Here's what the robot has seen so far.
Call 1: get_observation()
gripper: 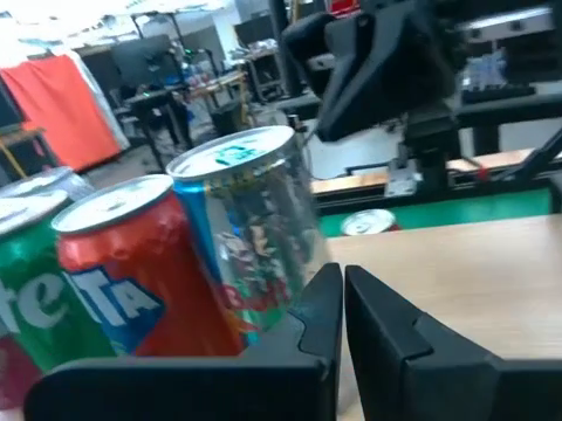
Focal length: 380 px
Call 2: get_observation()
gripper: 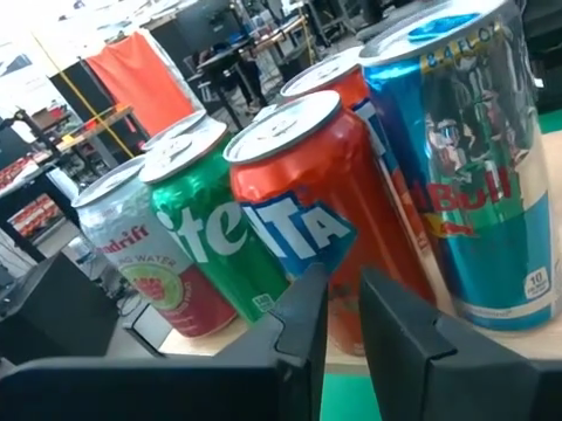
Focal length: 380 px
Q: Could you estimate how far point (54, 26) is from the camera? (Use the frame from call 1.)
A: 4.51 metres
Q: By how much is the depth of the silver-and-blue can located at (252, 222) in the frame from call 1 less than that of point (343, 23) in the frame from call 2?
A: 4.65 metres
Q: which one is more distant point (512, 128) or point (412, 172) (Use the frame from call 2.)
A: Point (412, 172)
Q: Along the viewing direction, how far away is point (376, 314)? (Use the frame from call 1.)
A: 0.07 metres
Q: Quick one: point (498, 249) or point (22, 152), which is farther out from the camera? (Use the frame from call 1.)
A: Point (22, 152)
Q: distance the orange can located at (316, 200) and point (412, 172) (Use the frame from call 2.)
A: 0.04 metres
